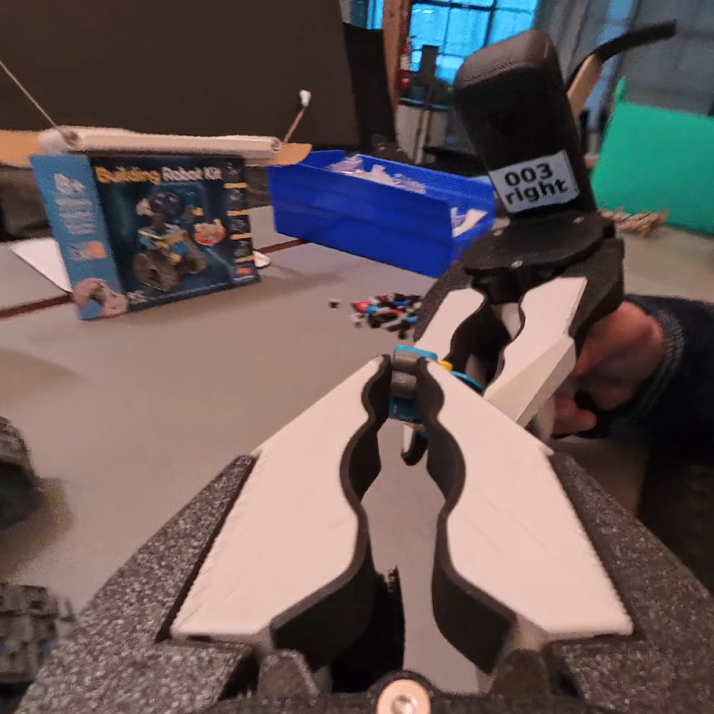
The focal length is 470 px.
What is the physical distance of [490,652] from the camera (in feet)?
0.212

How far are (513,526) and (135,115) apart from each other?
1.607 ft

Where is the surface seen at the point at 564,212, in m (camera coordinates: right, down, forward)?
(0.111, -0.074, 0.243)

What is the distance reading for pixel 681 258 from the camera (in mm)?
938

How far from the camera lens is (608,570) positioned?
0.210 feet

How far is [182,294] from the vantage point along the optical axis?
1.629 feet

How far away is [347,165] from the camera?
808 mm

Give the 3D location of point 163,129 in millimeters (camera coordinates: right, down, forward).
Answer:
(-166, -198, 467)

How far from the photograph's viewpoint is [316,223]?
69.9 cm

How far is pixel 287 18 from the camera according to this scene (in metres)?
0.554

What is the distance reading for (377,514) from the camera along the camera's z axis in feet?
0.864

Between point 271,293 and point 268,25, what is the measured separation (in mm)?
271

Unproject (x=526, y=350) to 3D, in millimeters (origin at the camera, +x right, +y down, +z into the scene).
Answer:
(67, -2, 176)

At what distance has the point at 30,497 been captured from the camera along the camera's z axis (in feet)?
0.822
